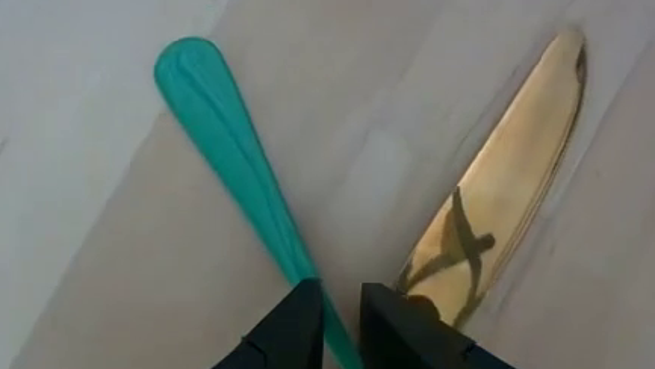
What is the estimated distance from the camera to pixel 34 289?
0.106 metres

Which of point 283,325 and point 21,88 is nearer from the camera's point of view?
point 283,325

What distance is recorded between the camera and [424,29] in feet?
0.393

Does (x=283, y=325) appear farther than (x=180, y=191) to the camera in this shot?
No

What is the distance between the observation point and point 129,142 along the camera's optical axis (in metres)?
0.112

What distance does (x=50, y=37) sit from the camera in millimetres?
115

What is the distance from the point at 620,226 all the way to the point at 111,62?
12.3 centimetres

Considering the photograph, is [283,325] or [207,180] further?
[207,180]

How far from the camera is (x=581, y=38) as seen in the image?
121 mm

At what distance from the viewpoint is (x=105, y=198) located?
0.360 ft

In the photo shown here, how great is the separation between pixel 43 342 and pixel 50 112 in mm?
54

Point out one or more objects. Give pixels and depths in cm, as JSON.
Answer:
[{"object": "gold knife", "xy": [487, 217], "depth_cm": 11.4}, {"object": "green handle", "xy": [230, 133], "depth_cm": 11.2}]

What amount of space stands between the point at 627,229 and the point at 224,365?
9.6 centimetres

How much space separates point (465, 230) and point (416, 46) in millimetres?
44

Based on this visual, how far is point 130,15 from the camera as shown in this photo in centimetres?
11.7

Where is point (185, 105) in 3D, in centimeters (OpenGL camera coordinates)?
(-3.3, 1.8, -11.3)

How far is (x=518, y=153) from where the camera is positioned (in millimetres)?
116

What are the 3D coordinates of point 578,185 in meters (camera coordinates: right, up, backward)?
(0.056, 0.000, -0.116)
